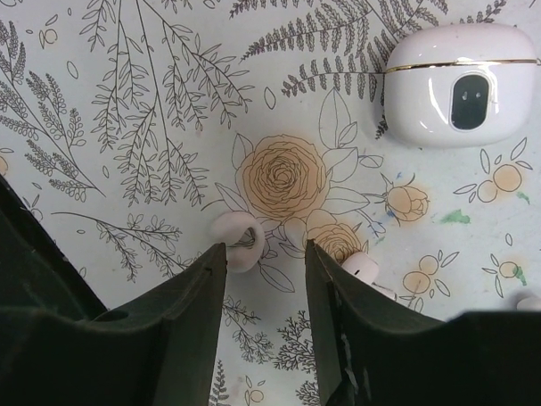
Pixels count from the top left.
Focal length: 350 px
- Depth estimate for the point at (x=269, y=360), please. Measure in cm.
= 17.9
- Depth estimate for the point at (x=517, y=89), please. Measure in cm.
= 12.5
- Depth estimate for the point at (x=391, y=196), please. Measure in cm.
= 15.8
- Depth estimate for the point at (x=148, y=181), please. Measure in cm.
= 16.4
